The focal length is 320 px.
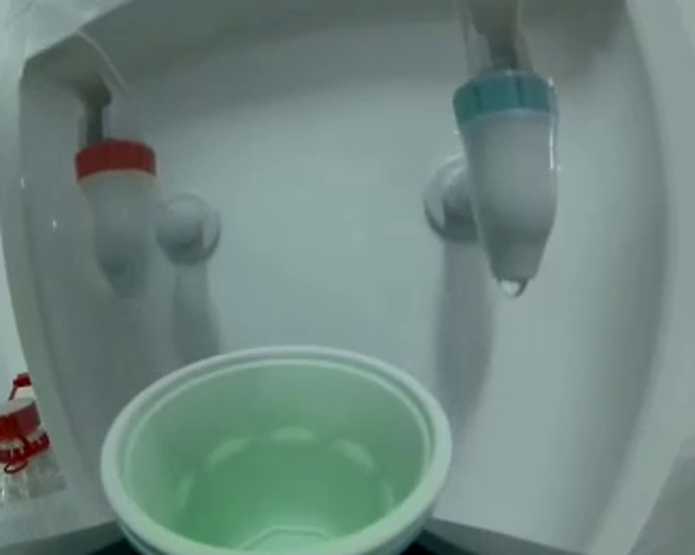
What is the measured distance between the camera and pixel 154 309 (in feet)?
0.416

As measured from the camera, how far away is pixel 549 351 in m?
0.117

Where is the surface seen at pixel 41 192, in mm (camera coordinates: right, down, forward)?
(-129, -46, 103)

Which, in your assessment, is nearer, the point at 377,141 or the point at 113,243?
the point at 113,243

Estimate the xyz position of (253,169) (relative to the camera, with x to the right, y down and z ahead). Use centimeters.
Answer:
(-3.5, -4.3, 12.1)

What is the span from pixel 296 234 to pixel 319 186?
0.066 ft

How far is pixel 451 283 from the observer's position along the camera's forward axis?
4.72 inches

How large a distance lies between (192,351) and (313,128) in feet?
0.340

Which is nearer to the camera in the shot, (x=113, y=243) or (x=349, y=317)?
(x=113, y=243)

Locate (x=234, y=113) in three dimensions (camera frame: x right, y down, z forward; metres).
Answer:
(-0.042, -0.067, 0.120)

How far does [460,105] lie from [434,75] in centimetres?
4.7

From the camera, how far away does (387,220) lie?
4.72 inches

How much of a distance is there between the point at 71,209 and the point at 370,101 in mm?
128

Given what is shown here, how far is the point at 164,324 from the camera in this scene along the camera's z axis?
0.416 ft

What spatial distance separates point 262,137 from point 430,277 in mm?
82

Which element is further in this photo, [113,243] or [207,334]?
[207,334]

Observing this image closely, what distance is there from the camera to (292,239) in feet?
0.402

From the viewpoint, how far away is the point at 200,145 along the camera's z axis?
4.80 inches

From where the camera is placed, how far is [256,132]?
4.75 inches

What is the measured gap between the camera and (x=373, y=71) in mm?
116

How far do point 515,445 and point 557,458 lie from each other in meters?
0.022
